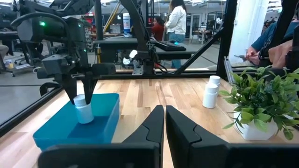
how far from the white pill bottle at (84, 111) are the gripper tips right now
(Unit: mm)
337 mm away.
